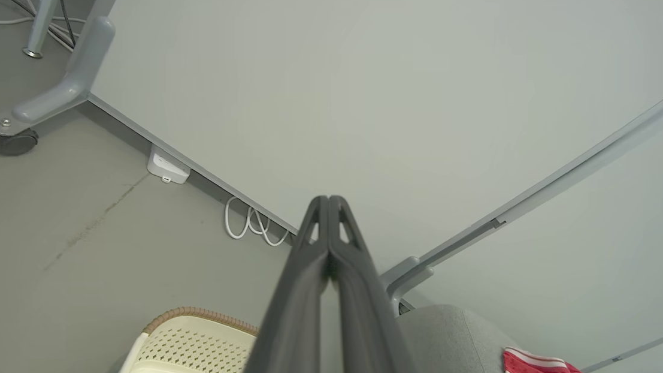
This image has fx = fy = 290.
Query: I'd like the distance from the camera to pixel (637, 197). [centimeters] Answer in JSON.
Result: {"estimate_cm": 75.9}
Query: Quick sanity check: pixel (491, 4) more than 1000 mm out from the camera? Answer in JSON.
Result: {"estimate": false}
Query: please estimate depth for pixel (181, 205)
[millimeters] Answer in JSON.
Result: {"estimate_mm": 713}
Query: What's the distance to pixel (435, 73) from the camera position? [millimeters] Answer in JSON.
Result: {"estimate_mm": 597}
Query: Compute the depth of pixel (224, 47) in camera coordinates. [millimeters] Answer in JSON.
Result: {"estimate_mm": 572}
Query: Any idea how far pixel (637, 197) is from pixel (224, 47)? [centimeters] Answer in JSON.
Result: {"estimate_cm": 111.3}
